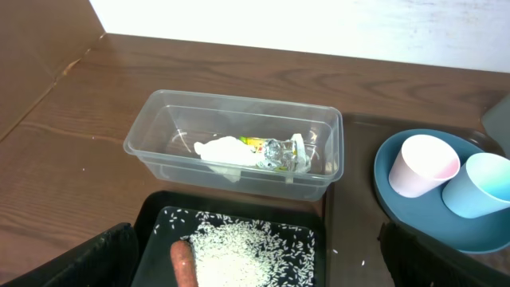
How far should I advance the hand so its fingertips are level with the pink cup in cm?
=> ~25.9 cm.
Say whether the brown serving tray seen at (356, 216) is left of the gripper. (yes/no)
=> No.
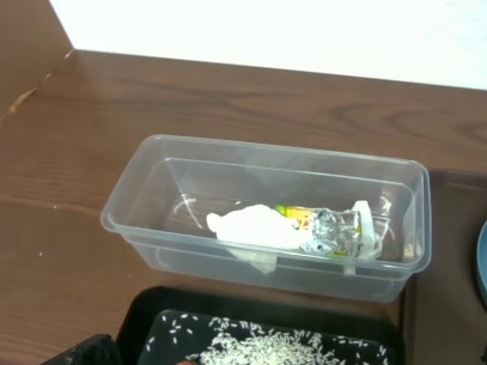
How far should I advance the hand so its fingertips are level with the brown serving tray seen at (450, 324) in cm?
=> ~24.2 cm.
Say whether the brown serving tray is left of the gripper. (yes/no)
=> No.
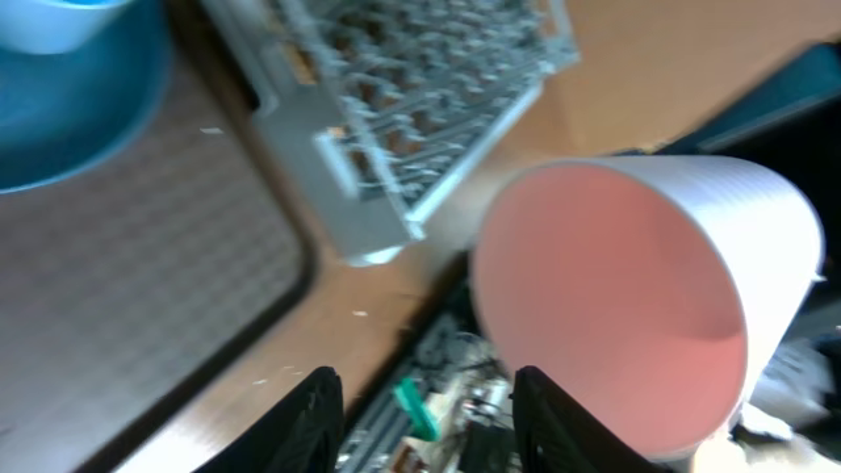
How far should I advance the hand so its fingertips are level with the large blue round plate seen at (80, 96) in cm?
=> ~19.9 cm.
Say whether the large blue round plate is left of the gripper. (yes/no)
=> Yes.
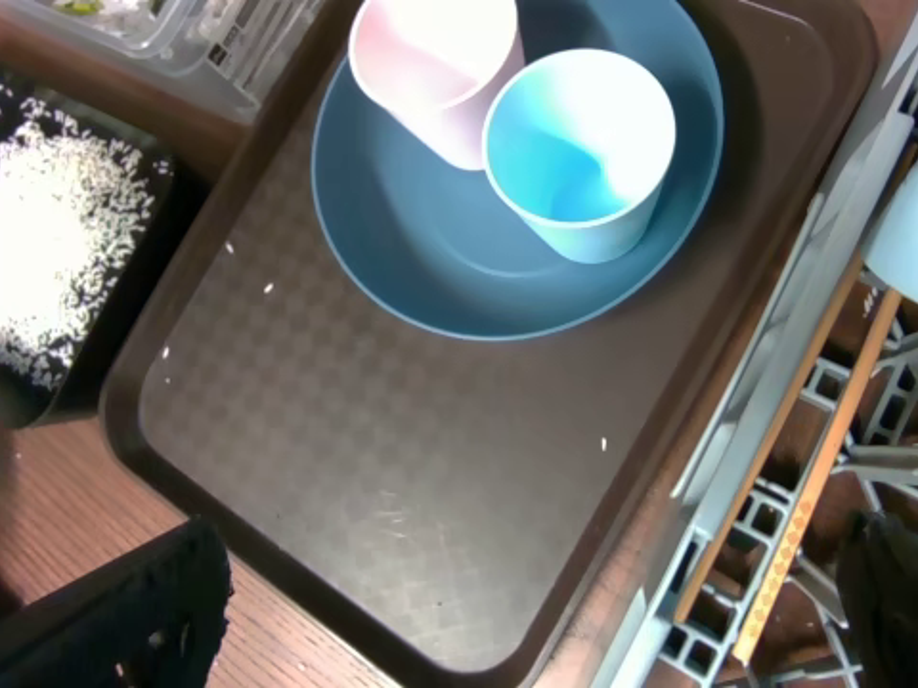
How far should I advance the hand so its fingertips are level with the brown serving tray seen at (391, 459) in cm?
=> ~20.2 cm.
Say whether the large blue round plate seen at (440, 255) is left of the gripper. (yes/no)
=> Yes.
